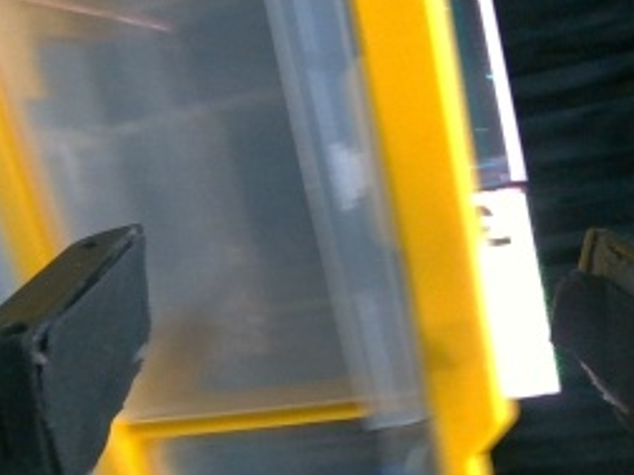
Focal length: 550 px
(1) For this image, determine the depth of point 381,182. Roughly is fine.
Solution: Roughly 11 cm.
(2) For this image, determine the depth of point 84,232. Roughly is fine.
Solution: Roughly 13 cm.
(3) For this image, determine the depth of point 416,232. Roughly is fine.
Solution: Roughly 12 cm.
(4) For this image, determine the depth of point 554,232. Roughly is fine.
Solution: Roughly 193 cm.
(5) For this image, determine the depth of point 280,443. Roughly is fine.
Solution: Roughly 14 cm.
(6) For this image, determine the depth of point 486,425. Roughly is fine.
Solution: Roughly 12 cm.
